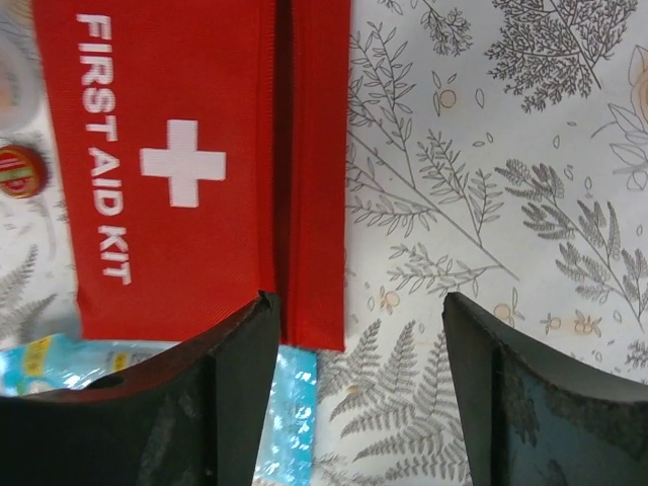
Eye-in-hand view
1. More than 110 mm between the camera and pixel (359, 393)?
Yes
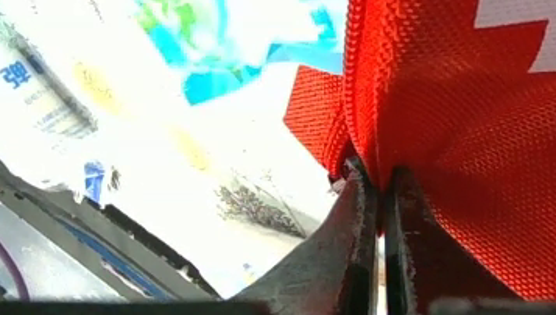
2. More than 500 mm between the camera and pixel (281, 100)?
No
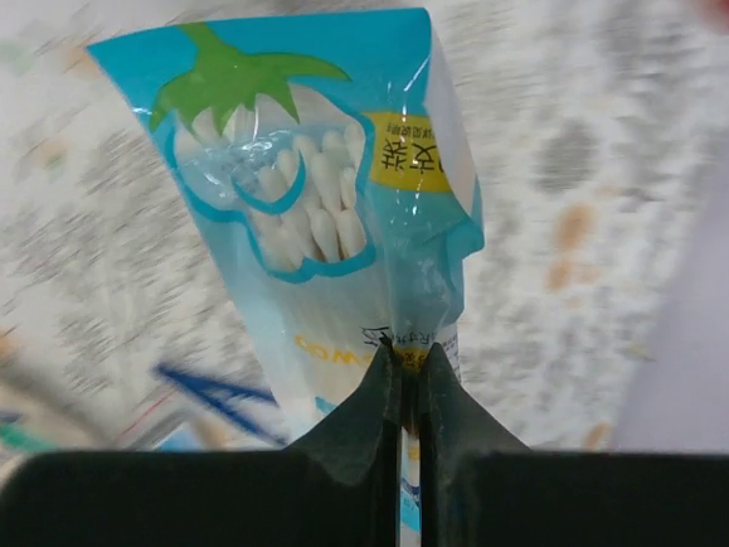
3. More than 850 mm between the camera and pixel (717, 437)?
No
